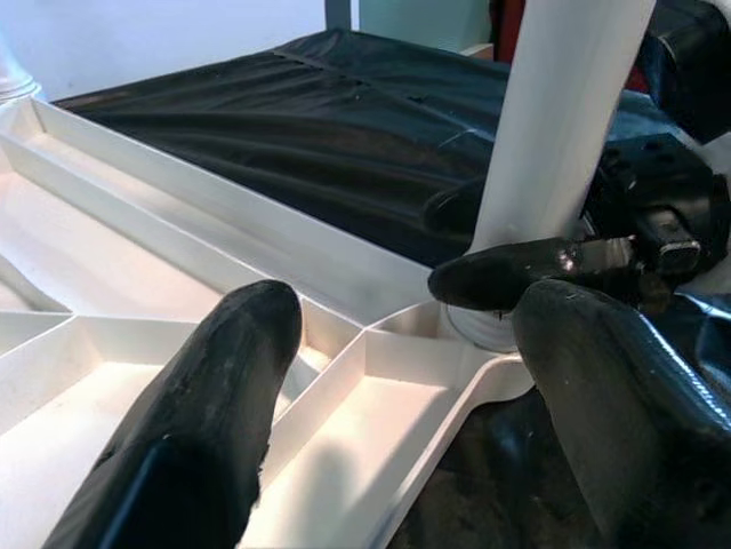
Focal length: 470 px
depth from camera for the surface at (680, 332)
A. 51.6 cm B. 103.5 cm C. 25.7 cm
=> C. 25.7 cm
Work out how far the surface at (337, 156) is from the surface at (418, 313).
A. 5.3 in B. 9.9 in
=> B. 9.9 in
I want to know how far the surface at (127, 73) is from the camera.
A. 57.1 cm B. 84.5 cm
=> A. 57.1 cm
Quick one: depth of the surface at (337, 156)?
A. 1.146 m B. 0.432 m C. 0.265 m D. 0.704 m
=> B. 0.432 m
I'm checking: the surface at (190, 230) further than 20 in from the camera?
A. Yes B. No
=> B. No
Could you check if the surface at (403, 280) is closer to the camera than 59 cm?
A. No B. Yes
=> B. Yes
